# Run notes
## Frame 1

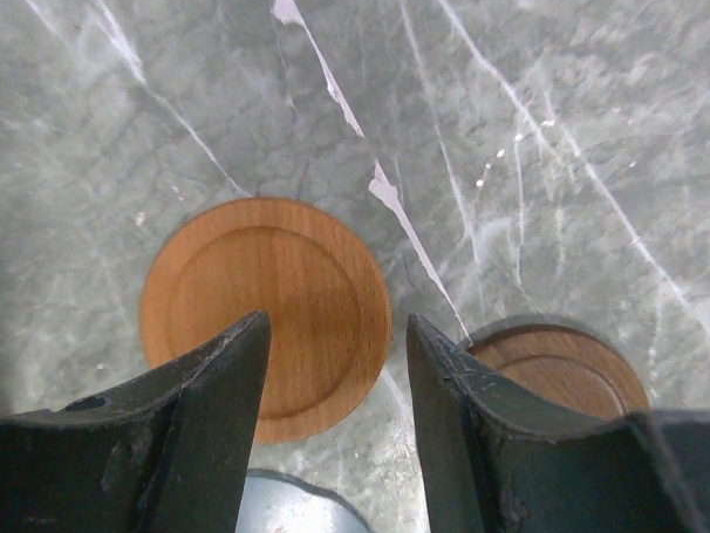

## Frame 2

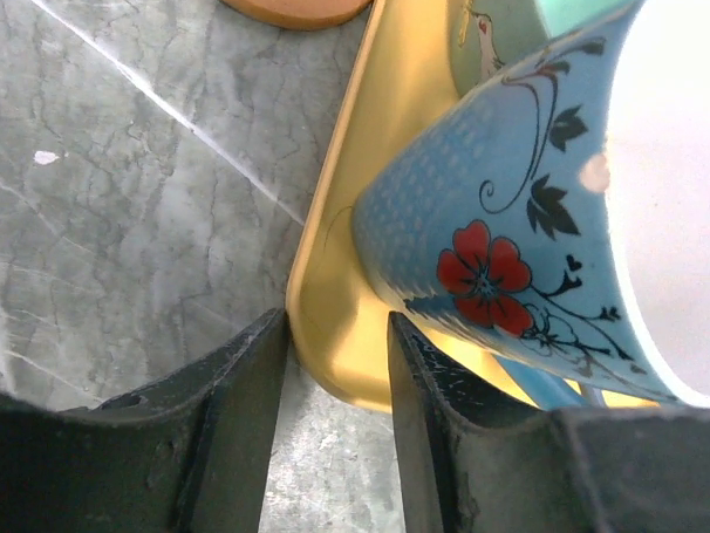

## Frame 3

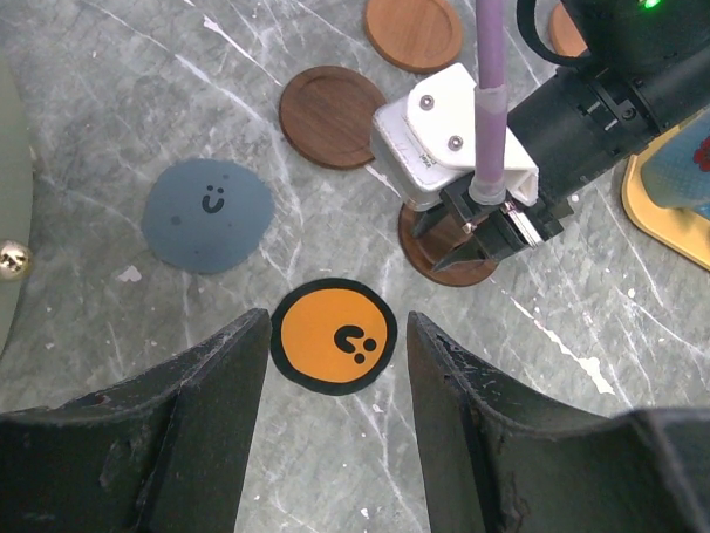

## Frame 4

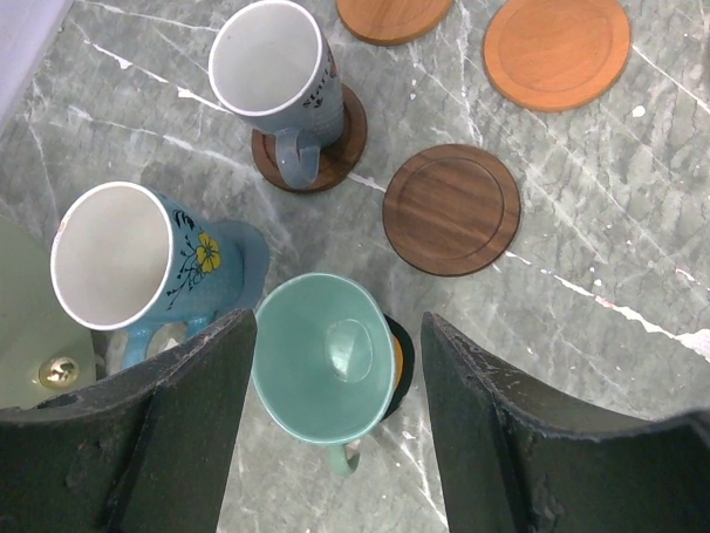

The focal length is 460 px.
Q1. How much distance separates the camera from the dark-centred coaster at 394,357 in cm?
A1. 24.4 cm

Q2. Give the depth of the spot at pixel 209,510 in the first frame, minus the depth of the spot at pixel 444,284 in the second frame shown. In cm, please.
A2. -2.0 cm

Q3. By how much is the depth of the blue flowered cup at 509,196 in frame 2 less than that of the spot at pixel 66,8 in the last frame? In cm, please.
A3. 34.4 cm

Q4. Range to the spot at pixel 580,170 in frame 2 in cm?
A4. 7.1 cm

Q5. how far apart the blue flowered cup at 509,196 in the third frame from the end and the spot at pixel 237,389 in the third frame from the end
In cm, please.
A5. 6.6 cm

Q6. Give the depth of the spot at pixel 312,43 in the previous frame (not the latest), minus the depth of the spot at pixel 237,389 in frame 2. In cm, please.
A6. 28.2 cm

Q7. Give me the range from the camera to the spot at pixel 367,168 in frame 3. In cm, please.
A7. 36.3 cm

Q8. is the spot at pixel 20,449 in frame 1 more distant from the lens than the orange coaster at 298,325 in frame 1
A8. No

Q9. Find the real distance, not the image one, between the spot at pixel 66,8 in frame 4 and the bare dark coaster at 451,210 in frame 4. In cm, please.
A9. 41.2 cm

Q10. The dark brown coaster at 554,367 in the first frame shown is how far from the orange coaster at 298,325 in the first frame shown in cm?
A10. 9.7 cm

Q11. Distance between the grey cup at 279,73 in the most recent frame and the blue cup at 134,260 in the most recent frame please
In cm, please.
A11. 15.6 cm

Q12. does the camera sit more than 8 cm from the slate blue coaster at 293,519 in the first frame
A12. Yes

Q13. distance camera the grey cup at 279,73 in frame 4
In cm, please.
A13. 30.2 cm

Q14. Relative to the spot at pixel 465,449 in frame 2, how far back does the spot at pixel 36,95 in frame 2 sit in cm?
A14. 6.3 cm

